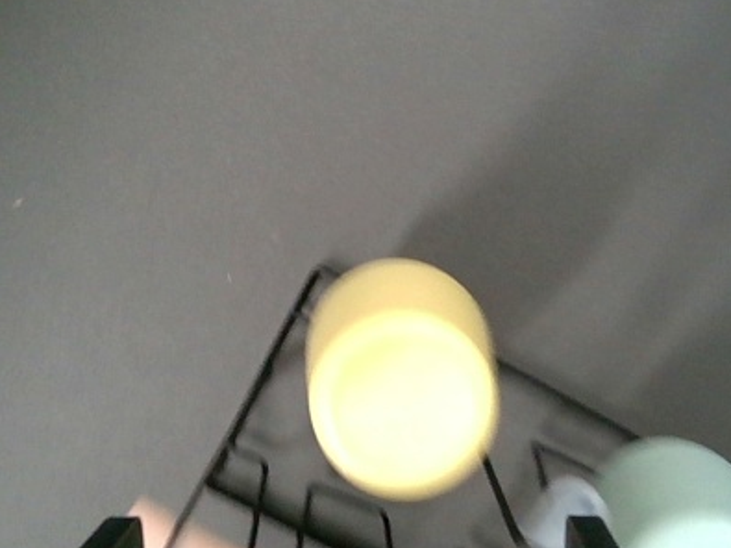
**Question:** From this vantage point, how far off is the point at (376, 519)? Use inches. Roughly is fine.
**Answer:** About 15 inches.

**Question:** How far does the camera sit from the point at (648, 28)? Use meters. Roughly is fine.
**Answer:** About 0.35 meters from the camera.

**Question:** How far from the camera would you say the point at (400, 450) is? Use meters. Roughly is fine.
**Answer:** The point at (400, 450) sits about 0.22 meters away.

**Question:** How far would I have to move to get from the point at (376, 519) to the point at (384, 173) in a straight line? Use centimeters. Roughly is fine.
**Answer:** Around 18 centimeters.

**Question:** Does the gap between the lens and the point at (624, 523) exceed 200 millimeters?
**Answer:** Yep

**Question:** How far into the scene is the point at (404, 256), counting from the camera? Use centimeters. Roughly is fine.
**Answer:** Approximately 36 centimeters.

